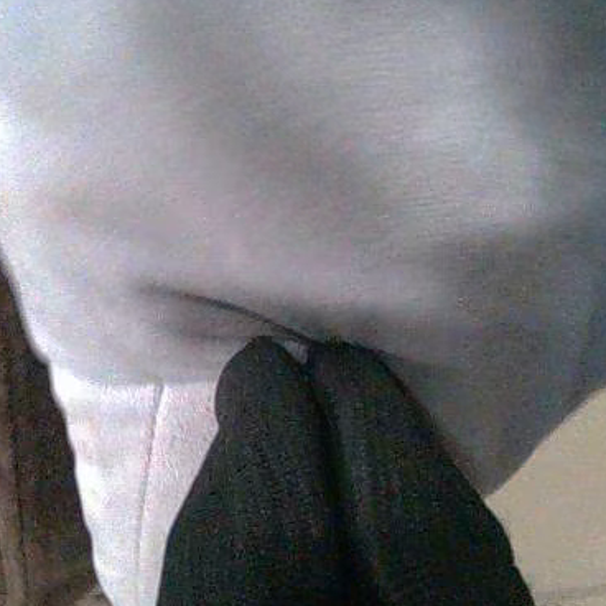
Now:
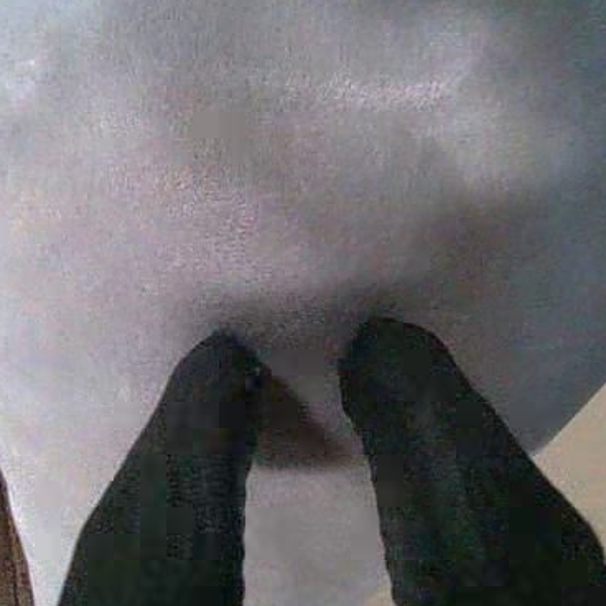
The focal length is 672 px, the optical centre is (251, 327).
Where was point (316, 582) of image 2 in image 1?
hidden
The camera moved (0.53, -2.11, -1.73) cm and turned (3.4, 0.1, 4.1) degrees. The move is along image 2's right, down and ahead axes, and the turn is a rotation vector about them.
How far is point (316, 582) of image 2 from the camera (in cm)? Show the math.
Same point in image 1: hidden, so can't triangulate
Depth by eye ≈ 13.2 cm
